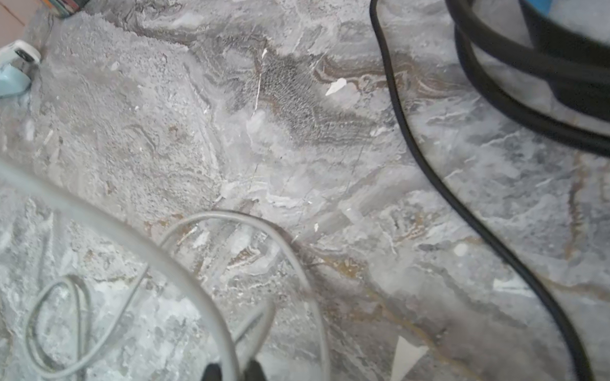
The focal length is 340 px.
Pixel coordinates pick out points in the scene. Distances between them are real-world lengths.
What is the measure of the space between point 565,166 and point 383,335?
9.2 cm

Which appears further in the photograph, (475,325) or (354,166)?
(354,166)

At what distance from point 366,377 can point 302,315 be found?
3.3 centimetres

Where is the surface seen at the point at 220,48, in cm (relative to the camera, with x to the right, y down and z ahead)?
(-6.5, -10.1, 24.9)

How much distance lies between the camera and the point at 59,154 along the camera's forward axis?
26.2 centimetres

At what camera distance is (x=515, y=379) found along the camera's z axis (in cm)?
13.3

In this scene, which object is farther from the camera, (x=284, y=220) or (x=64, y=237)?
(x=64, y=237)

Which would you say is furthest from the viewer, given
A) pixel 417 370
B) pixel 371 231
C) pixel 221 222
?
pixel 221 222

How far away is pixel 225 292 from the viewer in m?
0.17

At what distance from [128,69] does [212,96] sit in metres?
0.11

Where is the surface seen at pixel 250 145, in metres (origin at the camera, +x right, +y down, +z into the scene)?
(-0.035, -0.025, 0.204)

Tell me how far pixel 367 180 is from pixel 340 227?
25mm

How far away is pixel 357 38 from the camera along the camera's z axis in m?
0.21

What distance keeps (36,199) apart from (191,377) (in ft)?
0.68

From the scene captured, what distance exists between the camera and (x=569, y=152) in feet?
0.52

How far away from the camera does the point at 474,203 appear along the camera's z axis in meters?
0.16

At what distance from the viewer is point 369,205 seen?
0.17 metres

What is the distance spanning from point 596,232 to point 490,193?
3.2cm

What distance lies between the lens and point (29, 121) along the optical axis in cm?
30.2

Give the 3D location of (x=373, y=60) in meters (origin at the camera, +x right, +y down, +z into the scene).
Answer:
(0.035, -0.068, 0.202)

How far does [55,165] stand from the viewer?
0.26m

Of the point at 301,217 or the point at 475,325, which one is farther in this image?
the point at 301,217

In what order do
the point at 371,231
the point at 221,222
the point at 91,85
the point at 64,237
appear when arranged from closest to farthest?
the point at 371,231
the point at 221,222
the point at 64,237
the point at 91,85
